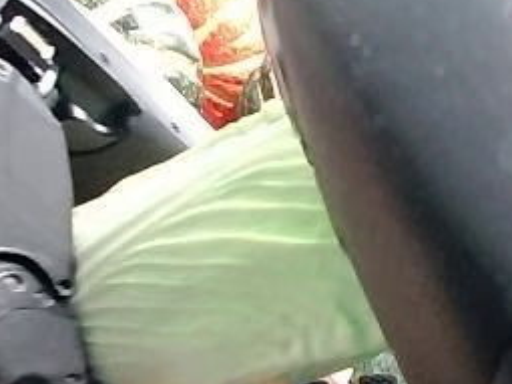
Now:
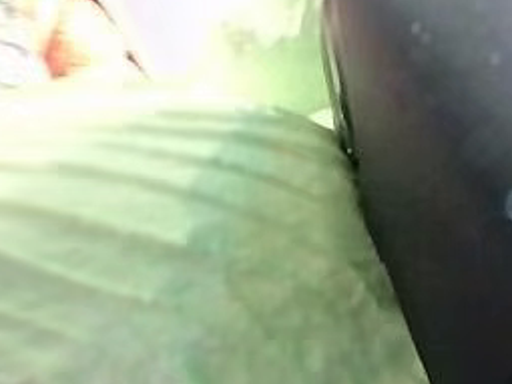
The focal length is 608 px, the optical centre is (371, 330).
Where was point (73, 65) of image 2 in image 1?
[206, 12]
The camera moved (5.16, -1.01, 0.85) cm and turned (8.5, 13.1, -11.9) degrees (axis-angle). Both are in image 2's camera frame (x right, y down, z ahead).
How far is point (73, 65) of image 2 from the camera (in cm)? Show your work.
Match in image 1: (206, 12)
Lens distortion: small
Corrected for the turn = (206, 12) rotated by (-8.5, -13.1, 11.9) degrees = (126, 59)
Shift in x = 126 - 73 = 53 px
Pixels from centre = 126 - 371 = -245 px
Depth = (focal length · move right - pixels from centre · move ahead) / shift = (608 · 5.16 - (-245) · 0.85) / 53 = (3137.28 - (-208.25)) / 53 = 3345.53 / 53 = 63.1 cm
